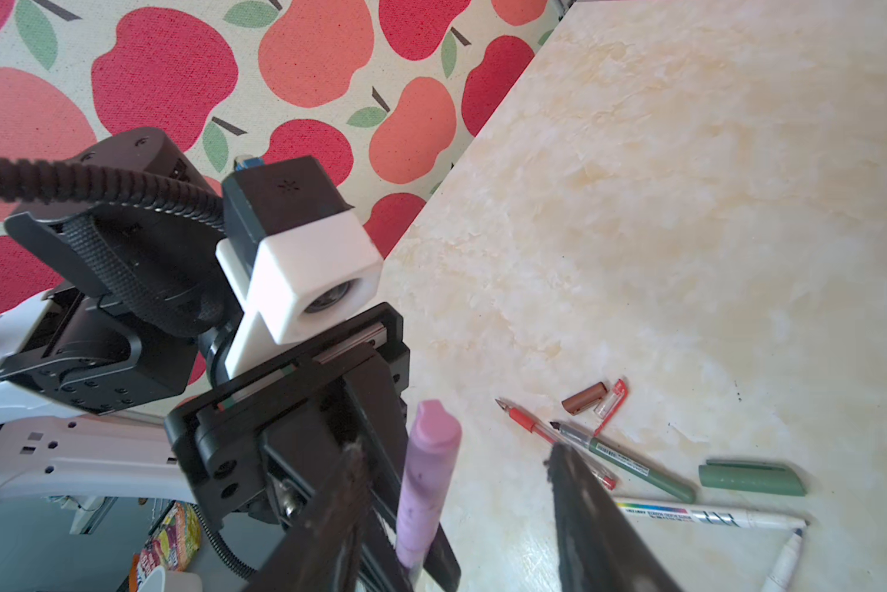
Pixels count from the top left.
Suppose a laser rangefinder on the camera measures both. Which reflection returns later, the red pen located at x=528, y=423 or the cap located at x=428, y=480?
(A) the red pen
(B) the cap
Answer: (A) the red pen
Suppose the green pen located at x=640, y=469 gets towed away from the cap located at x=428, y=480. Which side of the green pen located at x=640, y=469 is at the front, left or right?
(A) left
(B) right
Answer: (B) right
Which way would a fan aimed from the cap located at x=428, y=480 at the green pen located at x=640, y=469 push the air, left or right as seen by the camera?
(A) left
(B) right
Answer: (B) right
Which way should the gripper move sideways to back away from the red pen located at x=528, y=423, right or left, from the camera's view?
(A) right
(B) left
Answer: (B) left
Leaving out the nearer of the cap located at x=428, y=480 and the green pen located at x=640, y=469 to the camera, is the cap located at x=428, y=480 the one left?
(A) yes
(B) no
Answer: (B) no
